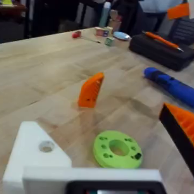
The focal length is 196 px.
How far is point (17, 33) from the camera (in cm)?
322.5
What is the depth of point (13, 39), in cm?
299.2
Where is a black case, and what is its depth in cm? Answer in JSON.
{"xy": [160, 49], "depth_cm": 75.5}
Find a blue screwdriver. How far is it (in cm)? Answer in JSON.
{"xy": [177, 88], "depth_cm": 57.0}
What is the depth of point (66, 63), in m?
0.638
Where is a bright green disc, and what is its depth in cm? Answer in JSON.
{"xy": [118, 150], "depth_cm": 37.7}
